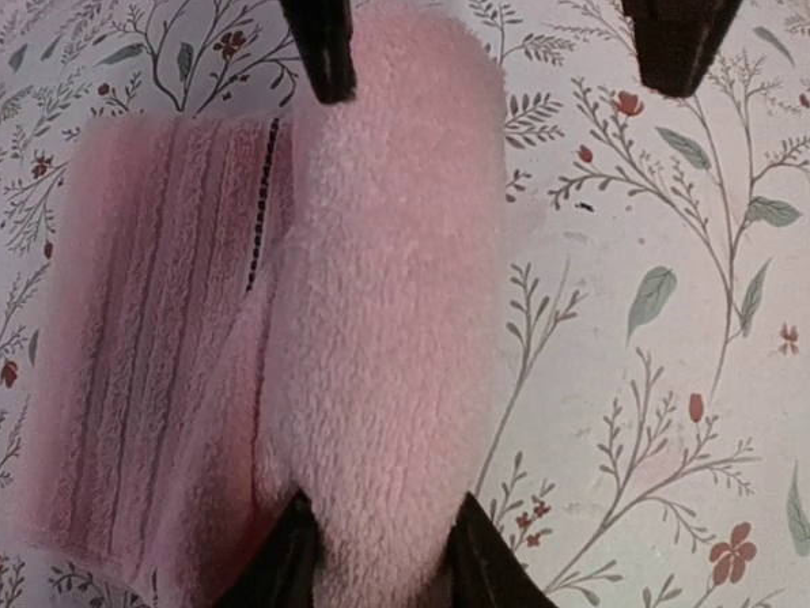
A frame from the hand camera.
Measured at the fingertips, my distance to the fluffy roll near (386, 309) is 0.046 m.
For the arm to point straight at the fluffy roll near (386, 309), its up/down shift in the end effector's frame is 0.045 m up.
